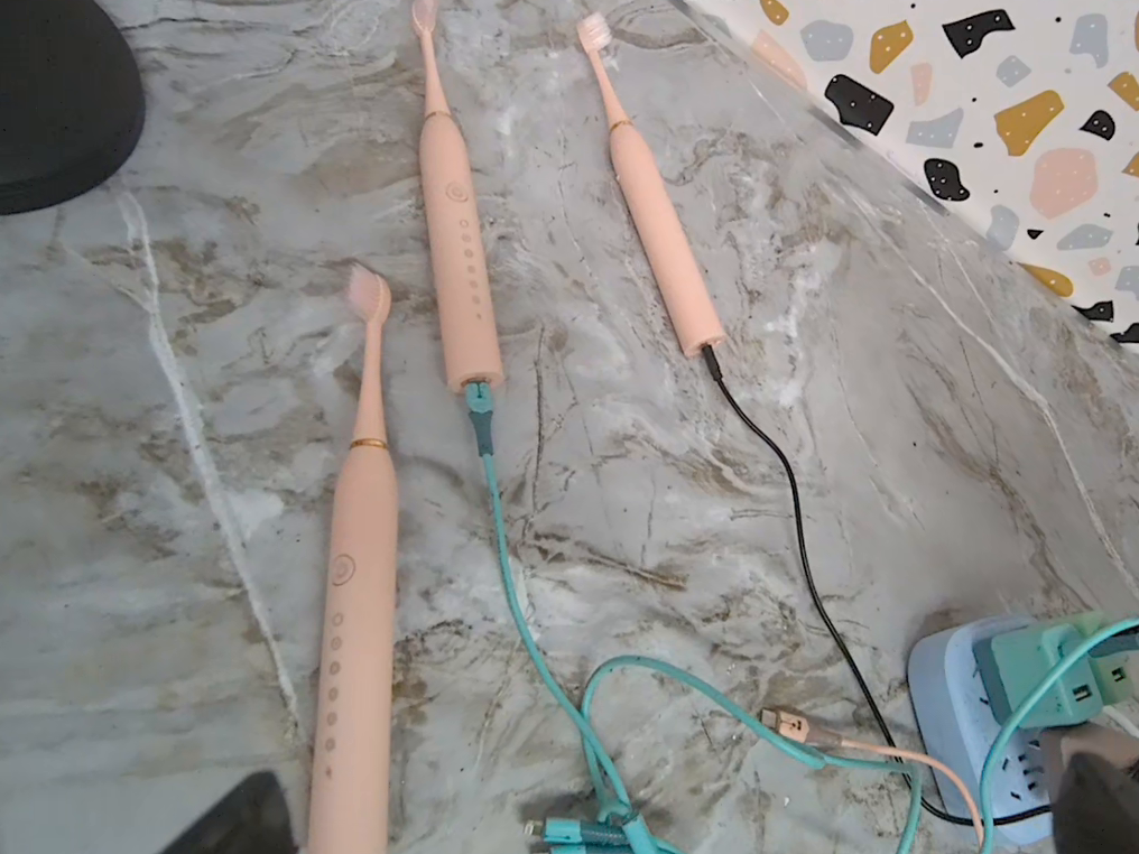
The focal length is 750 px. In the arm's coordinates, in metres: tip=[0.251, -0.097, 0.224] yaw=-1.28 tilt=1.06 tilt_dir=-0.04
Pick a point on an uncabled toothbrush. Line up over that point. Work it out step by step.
Uncabled toothbrush: pixel (357, 609)
Spot straight below the gripper: (356, 813)
Error right in the image ≈ -0.011 m
Error up in the image ≈ 0.060 m
Image right, in the arm's axes = (cos(yaw), sin(yaw)) = (cos(-1.28), sin(-1.28)) = (0.287, -0.958)
Image up, in the arm's axes = (-sin(yaw), cos(yaw)) = (0.958, 0.287)
Move = error right × image right + error up × image up = -0.011 × (0.287, -0.958) + 0.060 × (0.958, 0.287) = (0.054, 0.028) m
New position = tip + move = (0.251, -0.097) + (0.054, 0.028) = (0.305, -0.069) m
Length of the move = √(0.054² + 0.028²) = 0.061 m
Lined up before moving (within 0.02 m)? 0.061 ≥ 0.02, so no
